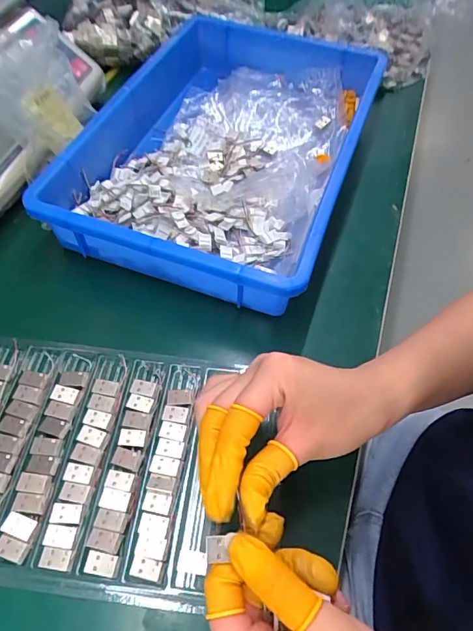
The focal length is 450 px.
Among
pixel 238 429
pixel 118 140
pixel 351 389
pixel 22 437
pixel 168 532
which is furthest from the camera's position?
pixel 118 140

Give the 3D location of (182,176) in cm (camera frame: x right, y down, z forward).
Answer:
(-5.3, -13.7, 45.0)

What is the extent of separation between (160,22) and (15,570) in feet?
1.966

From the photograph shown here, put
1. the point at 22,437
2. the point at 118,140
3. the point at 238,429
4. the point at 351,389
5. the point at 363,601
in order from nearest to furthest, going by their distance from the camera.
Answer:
1. the point at 238,429
2. the point at 351,389
3. the point at 22,437
4. the point at 363,601
5. the point at 118,140

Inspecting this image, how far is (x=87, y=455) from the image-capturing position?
1.028ft

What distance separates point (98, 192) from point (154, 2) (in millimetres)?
302

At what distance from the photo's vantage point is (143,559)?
0.279 meters

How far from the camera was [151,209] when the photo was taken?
1.395ft

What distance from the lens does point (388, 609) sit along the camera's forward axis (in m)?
0.359

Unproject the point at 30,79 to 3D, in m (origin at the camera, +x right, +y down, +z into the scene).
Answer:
(-0.181, -0.207, 0.398)

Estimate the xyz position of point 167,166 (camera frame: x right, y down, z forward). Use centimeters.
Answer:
(-7.1, -15.3, 46.7)

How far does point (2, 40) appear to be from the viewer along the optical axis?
0.402 meters

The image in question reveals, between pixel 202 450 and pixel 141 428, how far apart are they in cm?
9.0

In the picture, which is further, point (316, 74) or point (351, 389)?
point (316, 74)

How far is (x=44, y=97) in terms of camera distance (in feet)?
1.370

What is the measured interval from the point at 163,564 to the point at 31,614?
8.1 cm

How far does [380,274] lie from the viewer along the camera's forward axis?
42.4 centimetres

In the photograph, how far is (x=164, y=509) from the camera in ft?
0.968

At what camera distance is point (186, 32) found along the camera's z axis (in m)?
0.542

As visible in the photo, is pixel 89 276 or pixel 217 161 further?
pixel 217 161

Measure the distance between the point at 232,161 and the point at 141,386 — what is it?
0.258 m

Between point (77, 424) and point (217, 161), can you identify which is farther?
point (217, 161)

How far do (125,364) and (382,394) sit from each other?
19.4cm
